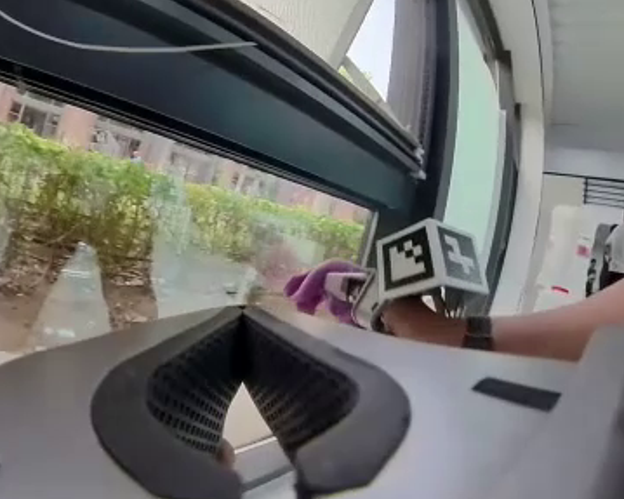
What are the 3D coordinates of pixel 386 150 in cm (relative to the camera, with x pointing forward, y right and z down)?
(35.0, 10.7, -13.1)

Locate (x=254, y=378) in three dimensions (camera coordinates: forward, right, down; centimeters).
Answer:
(10.9, -2.2, 5.5)

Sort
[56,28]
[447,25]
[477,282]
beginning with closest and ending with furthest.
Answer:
[56,28], [477,282], [447,25]

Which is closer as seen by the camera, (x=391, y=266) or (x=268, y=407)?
(x=268, y=407)

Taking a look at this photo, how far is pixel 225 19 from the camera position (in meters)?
0.143

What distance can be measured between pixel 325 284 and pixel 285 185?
0.152 m

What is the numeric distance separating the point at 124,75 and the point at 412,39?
1.905ft

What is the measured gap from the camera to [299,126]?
249 millimetres

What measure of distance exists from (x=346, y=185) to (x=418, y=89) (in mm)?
297

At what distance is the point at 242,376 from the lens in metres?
0.113

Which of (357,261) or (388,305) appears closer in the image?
(388,305)

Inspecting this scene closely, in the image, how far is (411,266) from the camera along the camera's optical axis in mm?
247

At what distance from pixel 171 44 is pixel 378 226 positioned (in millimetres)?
482

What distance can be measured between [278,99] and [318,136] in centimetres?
6.7

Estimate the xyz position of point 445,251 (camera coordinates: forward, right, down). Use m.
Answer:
(0.239, 0.120, 0.005)

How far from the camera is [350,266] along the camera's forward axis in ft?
1.218

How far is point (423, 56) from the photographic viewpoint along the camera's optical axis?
1.412ft

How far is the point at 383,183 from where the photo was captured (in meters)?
0.395

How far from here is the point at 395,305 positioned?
26.6cm

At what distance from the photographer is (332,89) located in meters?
0.246

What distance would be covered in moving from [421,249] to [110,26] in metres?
0.309

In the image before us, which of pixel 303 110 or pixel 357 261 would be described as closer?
pixel 303 110

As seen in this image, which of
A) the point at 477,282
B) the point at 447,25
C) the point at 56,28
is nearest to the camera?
the point at 56,28
